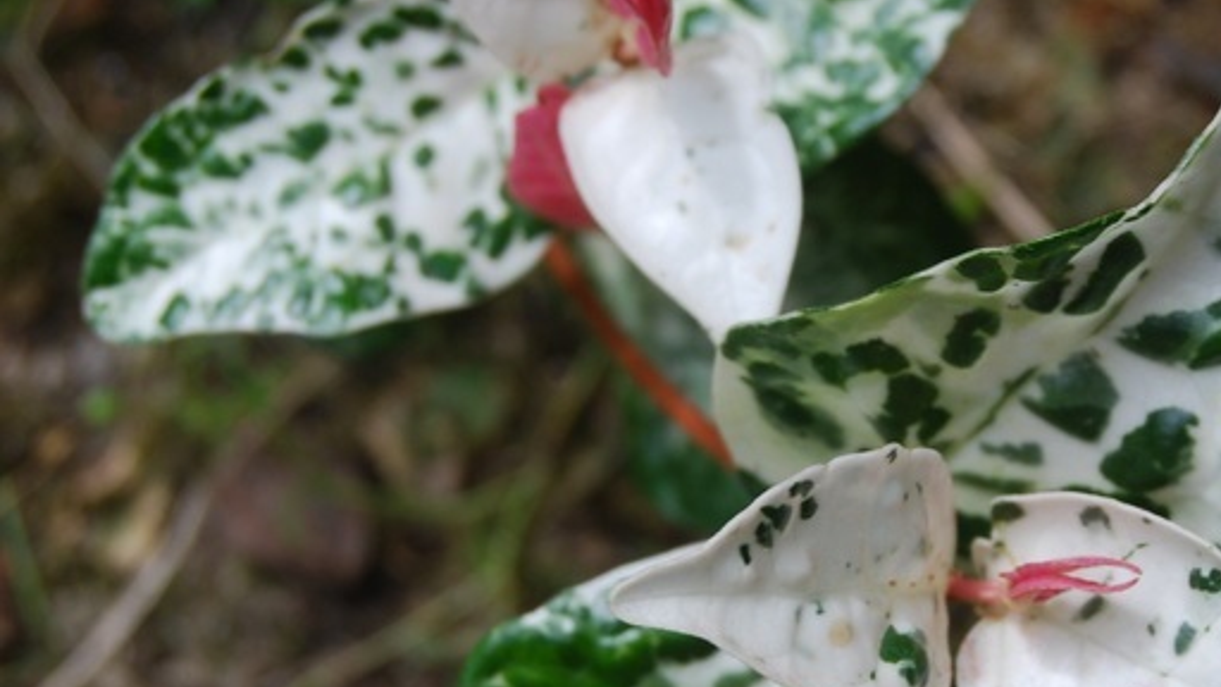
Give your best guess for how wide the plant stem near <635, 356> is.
roughly 2 millimeters
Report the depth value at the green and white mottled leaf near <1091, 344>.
Looks like 165 millimeters.
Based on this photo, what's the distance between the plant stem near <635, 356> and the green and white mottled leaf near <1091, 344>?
Best guess: 49 millimeters.
